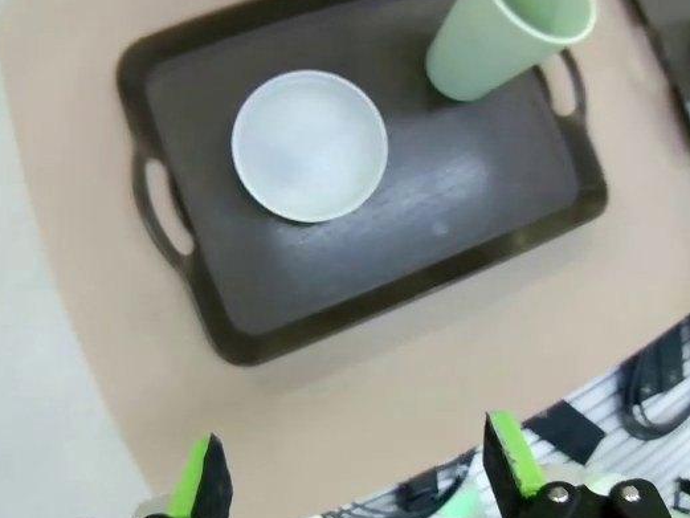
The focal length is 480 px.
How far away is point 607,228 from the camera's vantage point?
507 mm

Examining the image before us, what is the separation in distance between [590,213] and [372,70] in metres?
0.274

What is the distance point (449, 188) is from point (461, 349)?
0.153 m

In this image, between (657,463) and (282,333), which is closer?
(282,333)

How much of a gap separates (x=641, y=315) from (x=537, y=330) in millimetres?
178

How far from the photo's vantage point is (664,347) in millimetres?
630

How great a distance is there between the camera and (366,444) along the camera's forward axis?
1.395 feet

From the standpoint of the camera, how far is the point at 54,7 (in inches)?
13.18

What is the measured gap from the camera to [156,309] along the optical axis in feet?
1.203

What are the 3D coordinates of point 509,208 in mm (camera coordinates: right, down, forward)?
(163, -50, 456)

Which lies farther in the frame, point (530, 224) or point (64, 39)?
point (530, 224)

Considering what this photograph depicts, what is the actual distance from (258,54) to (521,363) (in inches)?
15.54

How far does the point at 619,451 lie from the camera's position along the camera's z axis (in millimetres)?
697

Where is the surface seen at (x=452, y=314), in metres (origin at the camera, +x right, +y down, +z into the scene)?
(0.102, 0.053, 0.447)

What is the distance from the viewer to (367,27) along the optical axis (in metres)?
0.417

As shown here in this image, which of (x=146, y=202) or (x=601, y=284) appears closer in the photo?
(x=146, y=202)

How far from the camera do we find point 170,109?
37.0cm

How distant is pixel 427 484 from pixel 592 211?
0.382 meters

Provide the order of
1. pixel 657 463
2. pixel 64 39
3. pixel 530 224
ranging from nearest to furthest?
pixel 64 39 → pixel 530 224 → pixel 657 463

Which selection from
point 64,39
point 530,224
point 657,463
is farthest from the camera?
point 657,463

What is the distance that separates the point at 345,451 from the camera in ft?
1.377

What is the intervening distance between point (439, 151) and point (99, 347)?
1.140 ft

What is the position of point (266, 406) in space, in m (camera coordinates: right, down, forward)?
(-0.067, 0.127, 0.399)
